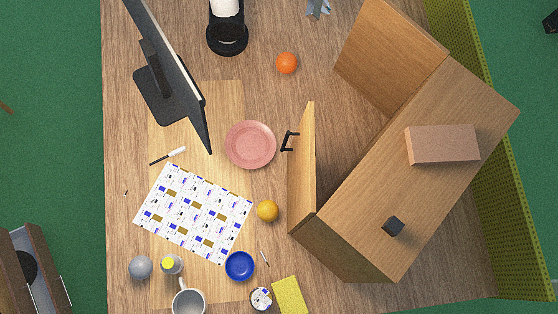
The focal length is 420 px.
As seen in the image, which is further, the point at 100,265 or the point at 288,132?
the point at 100,265

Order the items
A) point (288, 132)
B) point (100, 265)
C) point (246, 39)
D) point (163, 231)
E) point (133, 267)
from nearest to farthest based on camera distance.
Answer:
point (288, 132) → point (133, 267) → point (163, 231) → point (246, 39) → point (100, 265)

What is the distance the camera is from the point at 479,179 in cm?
134.4

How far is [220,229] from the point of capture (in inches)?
50.02

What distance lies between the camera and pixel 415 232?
0.896 m

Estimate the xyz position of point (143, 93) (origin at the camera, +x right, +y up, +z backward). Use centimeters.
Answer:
(-43.4, 20.3, -135.7)

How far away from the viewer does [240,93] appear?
4.598ft

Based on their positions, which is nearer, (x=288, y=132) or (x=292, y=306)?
(x=288, y=132)

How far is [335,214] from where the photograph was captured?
2.917 ft

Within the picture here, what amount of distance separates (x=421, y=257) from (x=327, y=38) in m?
0.801

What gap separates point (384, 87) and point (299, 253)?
1.881 ft

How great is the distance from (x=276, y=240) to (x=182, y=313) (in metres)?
0.333

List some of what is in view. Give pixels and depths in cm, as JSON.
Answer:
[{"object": "mug", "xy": [189, 300], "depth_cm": 120.2}, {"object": "screwdriver", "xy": [170, 154], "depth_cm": 130.5}, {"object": "jar", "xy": [261, 298], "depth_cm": 110.8}]

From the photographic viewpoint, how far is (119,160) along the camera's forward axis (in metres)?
1.301

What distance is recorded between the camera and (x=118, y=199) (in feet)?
4.159

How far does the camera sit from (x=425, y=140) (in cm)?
93.0

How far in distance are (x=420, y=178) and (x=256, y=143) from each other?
1.892ft

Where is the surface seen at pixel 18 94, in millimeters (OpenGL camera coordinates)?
(-1377, 331, -2237)
